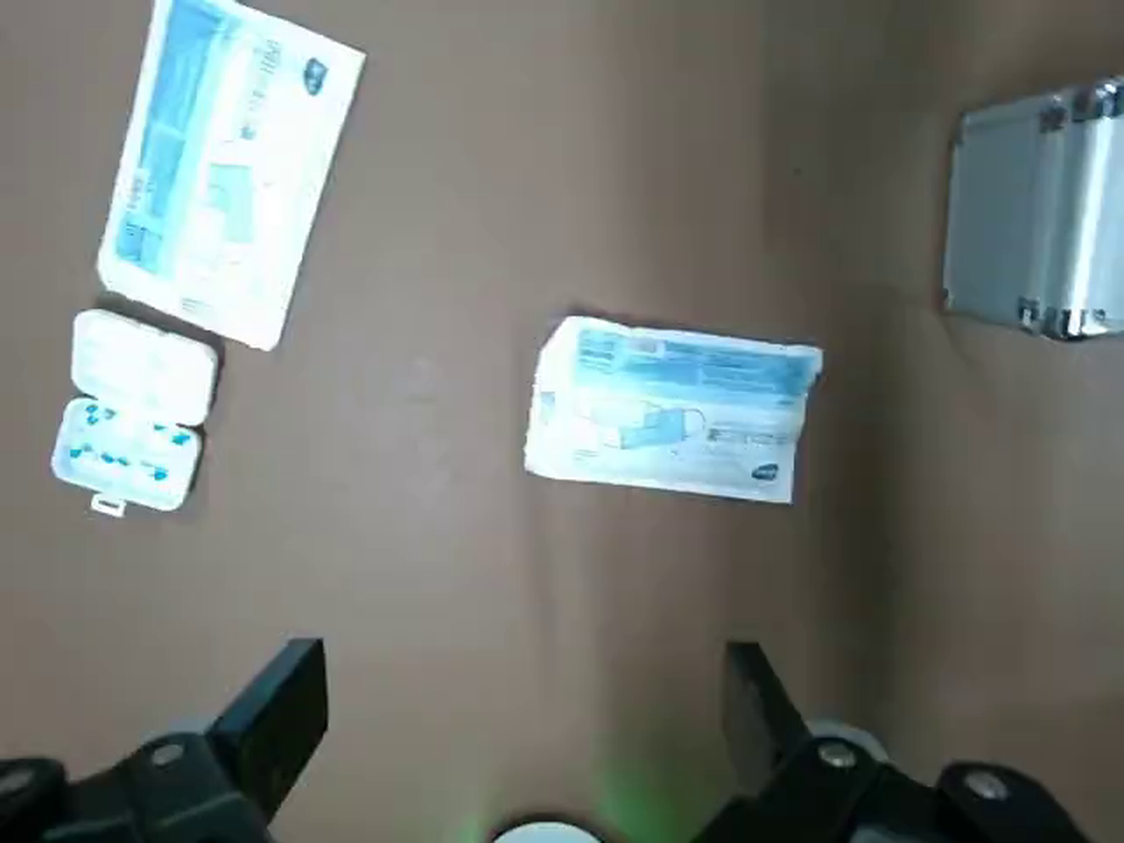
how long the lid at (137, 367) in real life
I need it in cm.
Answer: The estimated length of the lid at (137, 367) is 11.7 cm.
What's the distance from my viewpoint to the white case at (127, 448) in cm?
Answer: The white case at (127, 448) appears at a camera distance of 59.1 cm.
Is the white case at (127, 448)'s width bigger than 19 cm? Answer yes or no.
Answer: no
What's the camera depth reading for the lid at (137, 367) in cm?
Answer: The distance from the camera to the lid at (137, 367) is 56.8 cm.
